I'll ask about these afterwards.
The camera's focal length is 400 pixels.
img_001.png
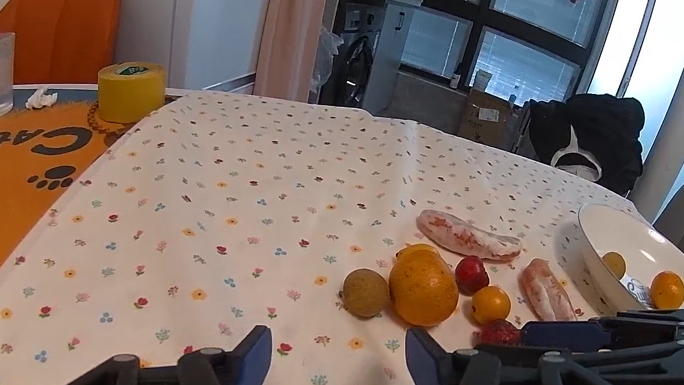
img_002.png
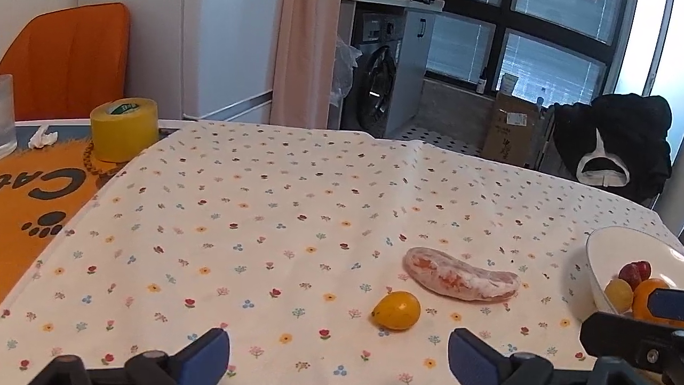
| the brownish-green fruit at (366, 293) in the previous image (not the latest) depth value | 8.5 inches. |
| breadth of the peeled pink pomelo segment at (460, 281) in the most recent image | 1.1 inches. |
